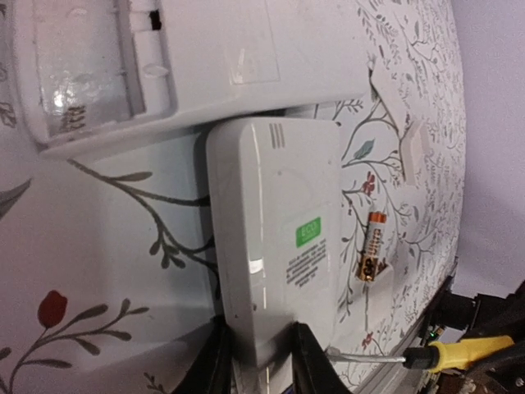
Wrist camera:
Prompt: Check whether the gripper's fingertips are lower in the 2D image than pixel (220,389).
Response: No

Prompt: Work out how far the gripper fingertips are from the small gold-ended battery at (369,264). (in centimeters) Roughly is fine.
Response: 9 cm

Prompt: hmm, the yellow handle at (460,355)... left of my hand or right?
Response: Right

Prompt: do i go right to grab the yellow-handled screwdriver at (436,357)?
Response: Yes

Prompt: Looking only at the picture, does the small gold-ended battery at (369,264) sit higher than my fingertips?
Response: Yes

